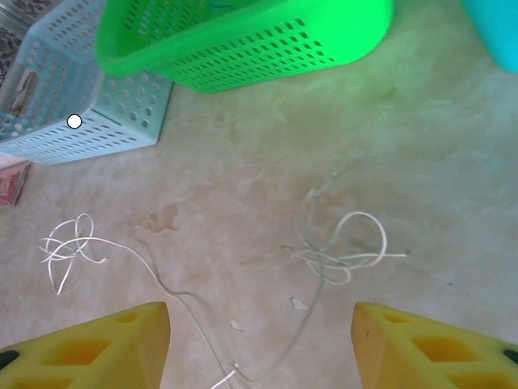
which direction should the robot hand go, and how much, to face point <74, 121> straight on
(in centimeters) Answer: 17.8 left, 0.7 up
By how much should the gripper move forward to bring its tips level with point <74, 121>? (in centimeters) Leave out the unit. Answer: 23.8
